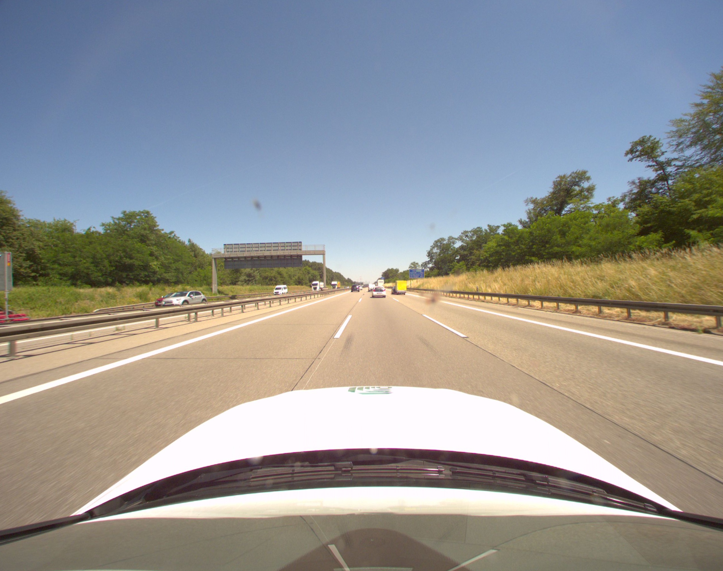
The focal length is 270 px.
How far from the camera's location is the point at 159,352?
608cm

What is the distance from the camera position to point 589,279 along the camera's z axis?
15190 mm

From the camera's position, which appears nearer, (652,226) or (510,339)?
(510,339)

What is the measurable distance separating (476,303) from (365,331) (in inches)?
585

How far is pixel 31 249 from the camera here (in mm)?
31420

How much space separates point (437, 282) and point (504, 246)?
13251 mm

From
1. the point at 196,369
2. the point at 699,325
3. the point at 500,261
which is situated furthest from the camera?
the point at 500,261

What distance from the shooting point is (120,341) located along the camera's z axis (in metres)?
7.48

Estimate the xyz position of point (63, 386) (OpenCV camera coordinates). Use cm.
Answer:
(-452, 151, 404)

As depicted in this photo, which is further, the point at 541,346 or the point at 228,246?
the point at 228,246

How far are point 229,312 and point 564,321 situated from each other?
16.7 metres

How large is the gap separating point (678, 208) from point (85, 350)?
35309mm

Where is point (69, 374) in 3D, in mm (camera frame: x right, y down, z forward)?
(-5069, 1522, 4619)

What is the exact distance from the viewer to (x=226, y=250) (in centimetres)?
4929

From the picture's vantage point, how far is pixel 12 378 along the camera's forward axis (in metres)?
4.49

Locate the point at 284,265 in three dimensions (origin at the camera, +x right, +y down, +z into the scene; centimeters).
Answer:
(-1489, -333, 4926)

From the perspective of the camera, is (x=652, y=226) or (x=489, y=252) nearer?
(x=652, y=226)

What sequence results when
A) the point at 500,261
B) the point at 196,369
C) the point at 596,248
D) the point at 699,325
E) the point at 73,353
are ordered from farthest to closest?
1. the point at 500,261
2. the point at 596,248
3. the point at 699,325
4. the point at 73,353
5. the point at 196,369

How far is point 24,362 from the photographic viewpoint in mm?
5479

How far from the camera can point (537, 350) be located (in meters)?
5.94

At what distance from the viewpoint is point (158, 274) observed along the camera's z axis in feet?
149

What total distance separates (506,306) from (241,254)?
145ft

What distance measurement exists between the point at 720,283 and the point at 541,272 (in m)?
11.4
